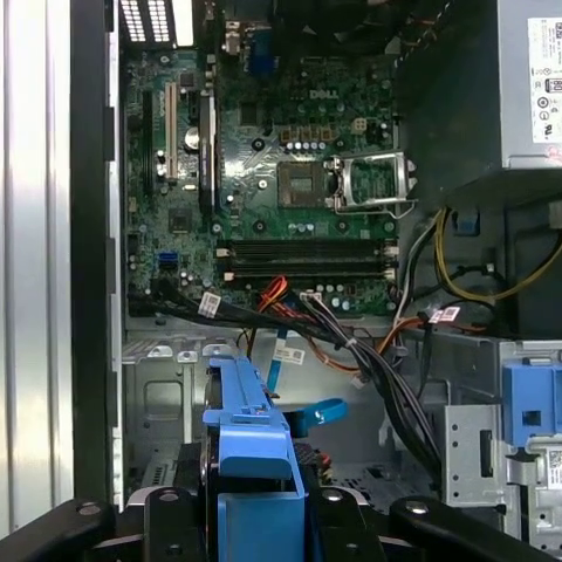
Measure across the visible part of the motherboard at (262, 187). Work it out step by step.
True span ≈ 21.0 cm
Opposite edges: (259, 294), (267, 60)
Apparent span = √((267 - 259)² + (294 - 60)²) = 234 px
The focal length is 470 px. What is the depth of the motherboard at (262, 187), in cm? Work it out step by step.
Depth = focal length · true span / apparent span = 470 · 21.0 / 234 = 42.2 cm
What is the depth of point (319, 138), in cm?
42.0
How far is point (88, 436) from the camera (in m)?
0.257
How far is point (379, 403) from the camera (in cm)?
43.3
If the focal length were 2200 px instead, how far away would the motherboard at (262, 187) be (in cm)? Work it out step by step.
Depth = focal length · true span / apparent span = 2200 · 21.0 / 234 = 197.4 cm
